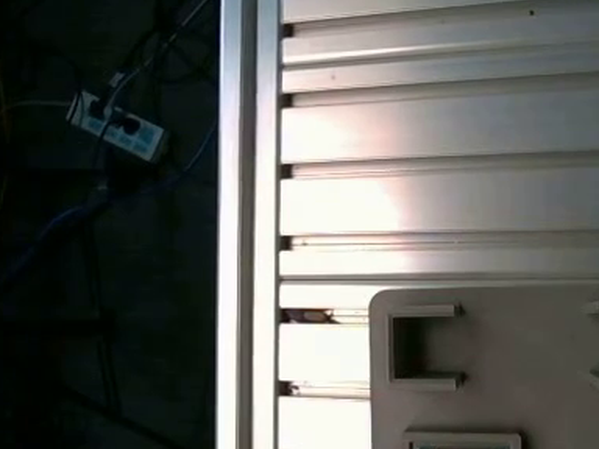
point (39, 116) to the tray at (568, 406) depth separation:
131.7 centimeters.
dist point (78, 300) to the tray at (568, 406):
136.3 centimeters.
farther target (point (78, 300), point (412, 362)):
Point (78, 300).
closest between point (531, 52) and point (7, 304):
Point (531, 52).
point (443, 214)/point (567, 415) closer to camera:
Point (567, 415).
